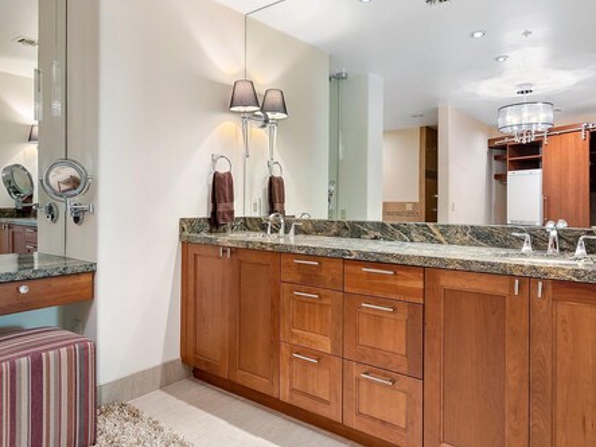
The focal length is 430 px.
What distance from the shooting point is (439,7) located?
2379 millimetres

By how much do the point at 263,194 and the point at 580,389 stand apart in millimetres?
2266

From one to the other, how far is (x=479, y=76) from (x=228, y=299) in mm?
1826

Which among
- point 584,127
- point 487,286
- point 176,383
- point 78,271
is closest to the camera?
point 487,286

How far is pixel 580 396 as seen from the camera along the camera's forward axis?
1.46 metres

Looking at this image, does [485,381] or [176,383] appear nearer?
[485,381]

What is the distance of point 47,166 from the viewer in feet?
8.39

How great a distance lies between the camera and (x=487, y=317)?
1.63m

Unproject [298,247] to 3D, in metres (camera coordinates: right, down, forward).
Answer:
(0.00, 0.12, 2.20)

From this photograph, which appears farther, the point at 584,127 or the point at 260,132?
the point at 260,132

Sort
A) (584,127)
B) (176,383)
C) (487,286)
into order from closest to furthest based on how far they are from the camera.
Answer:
(487,286)
(584,127)
(176,383)

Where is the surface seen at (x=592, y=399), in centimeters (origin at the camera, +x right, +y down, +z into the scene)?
(96, 57, 143)

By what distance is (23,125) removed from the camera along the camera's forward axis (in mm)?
2500

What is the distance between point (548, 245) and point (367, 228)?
96cm

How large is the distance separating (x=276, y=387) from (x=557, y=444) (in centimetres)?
128

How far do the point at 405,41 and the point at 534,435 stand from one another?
83.9 inches

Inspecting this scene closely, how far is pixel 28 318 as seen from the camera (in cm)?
245

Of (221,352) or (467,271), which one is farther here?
(221,352)

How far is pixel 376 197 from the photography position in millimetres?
2606

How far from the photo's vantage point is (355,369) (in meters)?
2.00

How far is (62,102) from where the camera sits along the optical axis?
2.54 m

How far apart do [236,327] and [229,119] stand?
1.47 m

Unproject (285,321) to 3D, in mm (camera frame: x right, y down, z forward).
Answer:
(-64, 508, 2264)
